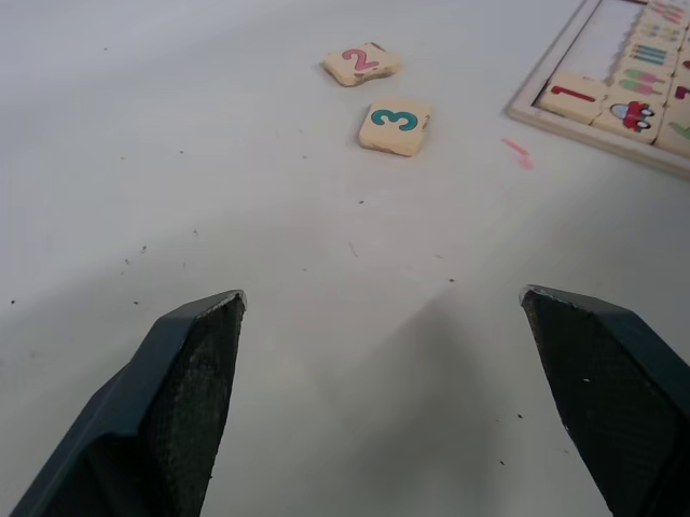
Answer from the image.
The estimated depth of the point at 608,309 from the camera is 0.077 meters.
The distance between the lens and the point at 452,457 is 0.106 meters.
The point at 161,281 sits 0.137 meters from the camera.
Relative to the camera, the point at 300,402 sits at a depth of 0.113 meters.
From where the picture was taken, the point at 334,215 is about 0.159 meters away.
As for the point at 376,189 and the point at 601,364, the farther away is the point at 376,189.
